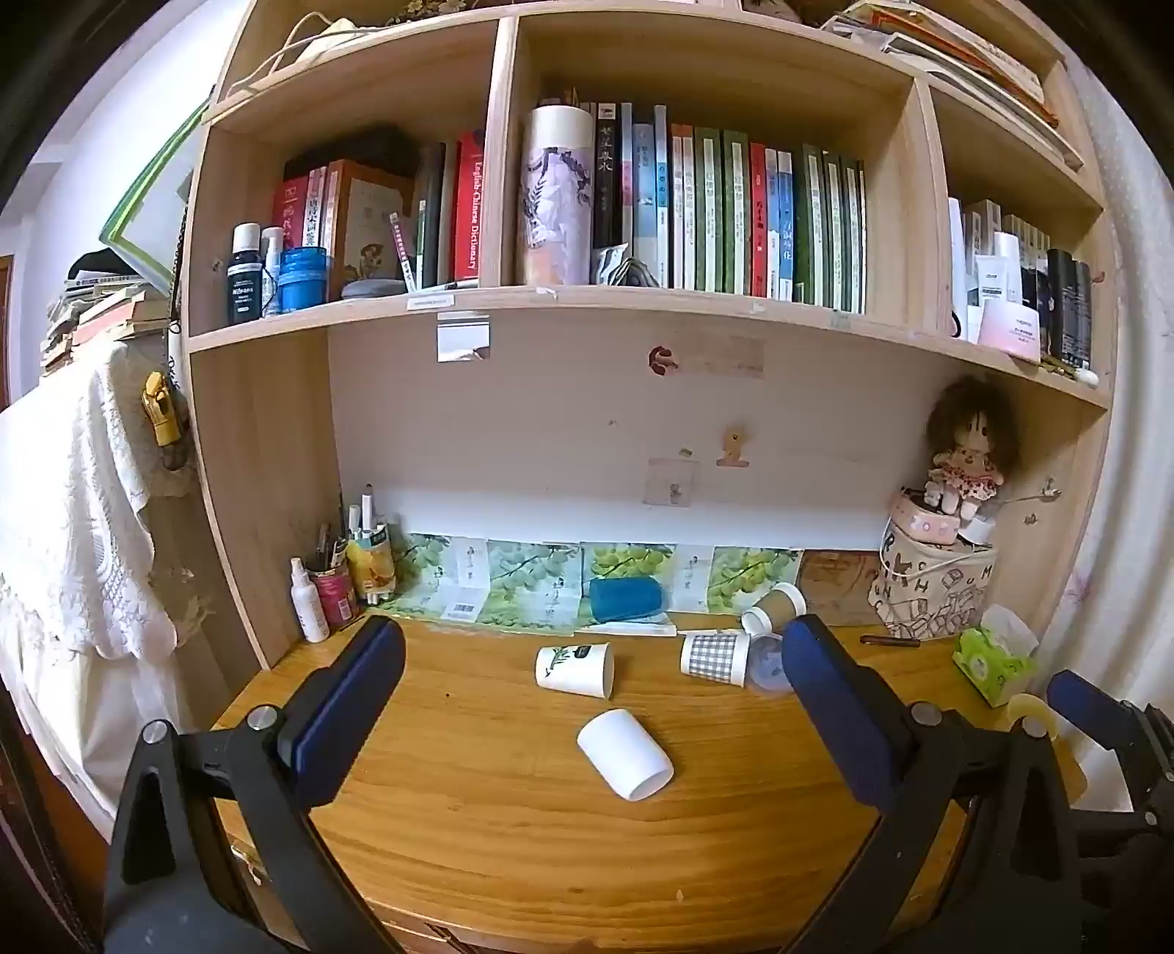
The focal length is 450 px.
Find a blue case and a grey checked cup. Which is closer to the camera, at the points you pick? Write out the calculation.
Blue case: pixel (625, 597), depth ~ 67.3 cm
Grey checked cup: pixel (715, 657), depth ~ 52.2 cm
Comparison: 52.2 < 67.3
Closer to the camera: grey checked cup
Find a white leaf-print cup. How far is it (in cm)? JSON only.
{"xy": [574, 668], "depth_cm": 50.2}
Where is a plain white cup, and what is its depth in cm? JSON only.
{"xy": [625, 753], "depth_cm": 38.4}
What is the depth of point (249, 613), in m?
0.466
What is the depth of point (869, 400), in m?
0.600
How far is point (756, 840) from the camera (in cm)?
31.4
